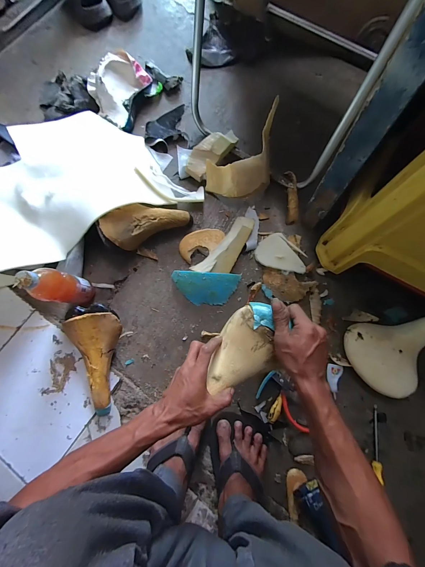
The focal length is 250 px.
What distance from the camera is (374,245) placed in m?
0.518

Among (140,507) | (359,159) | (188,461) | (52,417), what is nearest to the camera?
(140,507)

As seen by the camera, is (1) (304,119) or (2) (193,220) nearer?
(2) (193,220)

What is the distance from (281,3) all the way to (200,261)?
2.484 feet

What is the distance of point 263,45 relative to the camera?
2.744 feet

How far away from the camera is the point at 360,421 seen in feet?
1.919

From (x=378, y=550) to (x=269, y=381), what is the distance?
1.102 ft

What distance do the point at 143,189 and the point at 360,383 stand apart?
738 mm

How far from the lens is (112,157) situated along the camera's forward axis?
712 mm

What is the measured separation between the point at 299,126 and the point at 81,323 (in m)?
0.862

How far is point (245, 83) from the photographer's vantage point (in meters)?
0.828

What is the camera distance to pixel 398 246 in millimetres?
485

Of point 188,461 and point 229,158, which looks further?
point 229,158

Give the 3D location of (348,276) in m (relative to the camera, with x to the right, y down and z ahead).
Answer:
(0.347, -0.018, 0.643)

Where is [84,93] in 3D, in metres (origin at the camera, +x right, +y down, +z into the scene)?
(-0.405, -0.604, 0.803)

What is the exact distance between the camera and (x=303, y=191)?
68.8cm

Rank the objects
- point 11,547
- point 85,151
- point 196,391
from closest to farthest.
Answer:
point 11,547, point 196,391, point 85,151

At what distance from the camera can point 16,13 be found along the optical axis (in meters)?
0.902

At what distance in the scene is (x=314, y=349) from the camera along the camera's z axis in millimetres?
380

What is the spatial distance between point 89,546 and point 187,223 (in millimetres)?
617

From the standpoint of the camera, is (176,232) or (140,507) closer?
(140,507)

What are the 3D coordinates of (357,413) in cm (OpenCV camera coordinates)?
(33.6, 30.1, 58.8)

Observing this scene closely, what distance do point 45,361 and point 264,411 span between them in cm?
55.1
